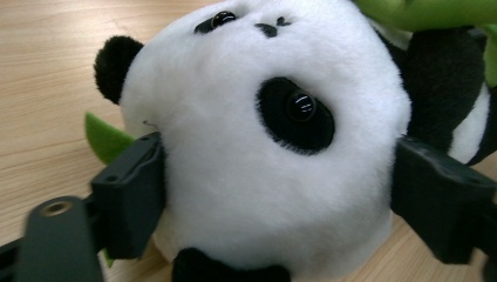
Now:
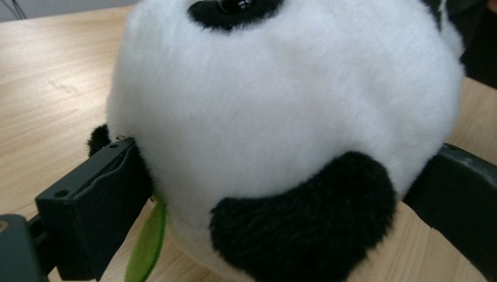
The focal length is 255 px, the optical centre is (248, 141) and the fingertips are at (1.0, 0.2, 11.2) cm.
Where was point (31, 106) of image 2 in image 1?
[91, 40]
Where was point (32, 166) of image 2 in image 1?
[75, 104]
